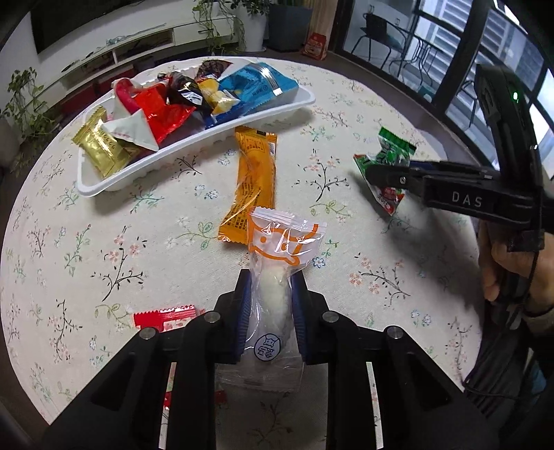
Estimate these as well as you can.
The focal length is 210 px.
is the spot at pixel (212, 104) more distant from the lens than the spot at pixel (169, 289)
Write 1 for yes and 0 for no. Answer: 1
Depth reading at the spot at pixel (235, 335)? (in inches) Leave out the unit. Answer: 2.7
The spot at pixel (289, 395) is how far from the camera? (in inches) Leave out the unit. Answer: 4.6
